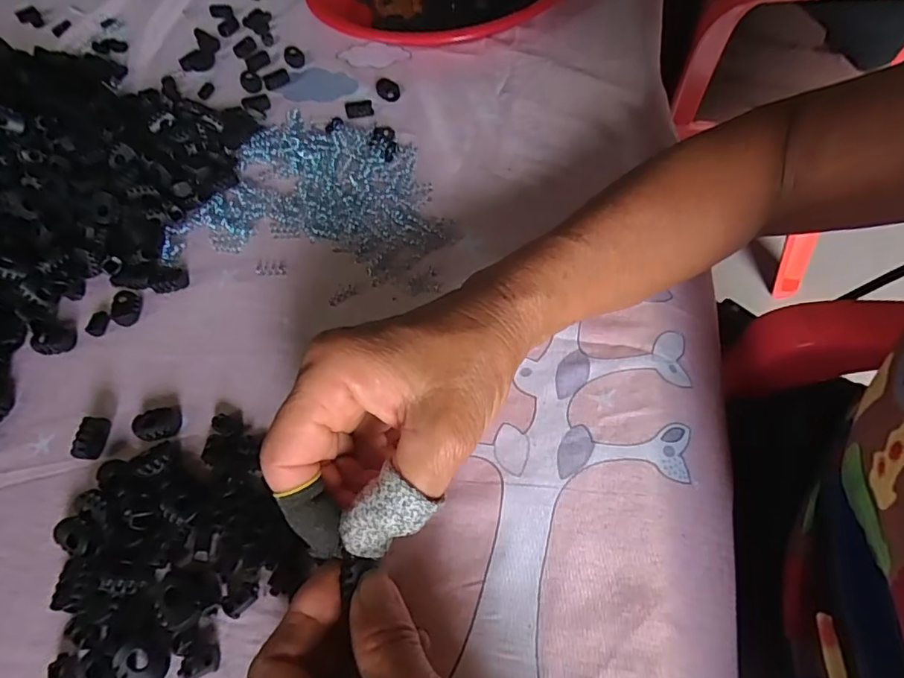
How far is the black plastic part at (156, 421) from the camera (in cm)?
28.4
